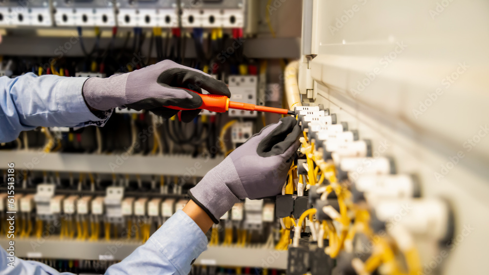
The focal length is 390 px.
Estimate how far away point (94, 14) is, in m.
0.856
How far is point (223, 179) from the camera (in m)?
0.542
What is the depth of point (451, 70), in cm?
26.7
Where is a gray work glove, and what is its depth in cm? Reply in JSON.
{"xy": [153, 89], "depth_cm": 57.5}
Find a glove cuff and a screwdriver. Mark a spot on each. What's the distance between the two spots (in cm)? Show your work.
Glove cuff: pixel (213, 195), depth ≈ 54.4 cm
Screwdriver: pixel (228, 104), depth ≈ 56.5 cm
Gap across the image ≈ 13.2 cm
Depth gap = 56.5 - 54.4 = 2.1 cm
Straight-line distance = sqrt(gap across the image^2 + depth gap^2) = sqrt(13.2^2 + 2.1^2) = 13.4 cm
